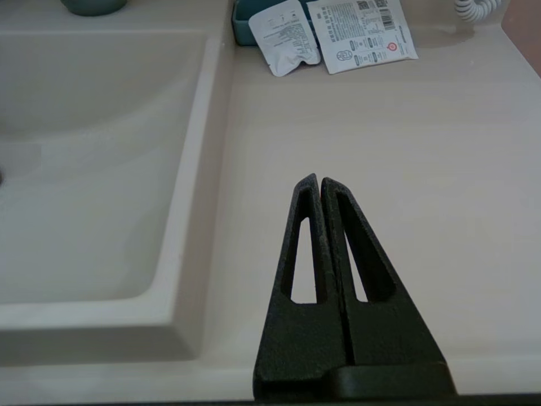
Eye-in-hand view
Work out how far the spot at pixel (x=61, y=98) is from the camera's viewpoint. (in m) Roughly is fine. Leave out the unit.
0.44
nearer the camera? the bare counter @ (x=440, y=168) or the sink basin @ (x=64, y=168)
bare counter
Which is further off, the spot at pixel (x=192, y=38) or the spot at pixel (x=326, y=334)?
spot at pixel (x=192, y=38)
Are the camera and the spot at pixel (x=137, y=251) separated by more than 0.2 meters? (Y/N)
Y
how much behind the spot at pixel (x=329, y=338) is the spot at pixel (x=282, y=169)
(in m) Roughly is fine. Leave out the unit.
0.27
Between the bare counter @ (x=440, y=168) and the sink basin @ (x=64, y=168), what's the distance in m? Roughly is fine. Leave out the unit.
0.41
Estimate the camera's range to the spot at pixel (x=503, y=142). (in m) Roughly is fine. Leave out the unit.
0.34
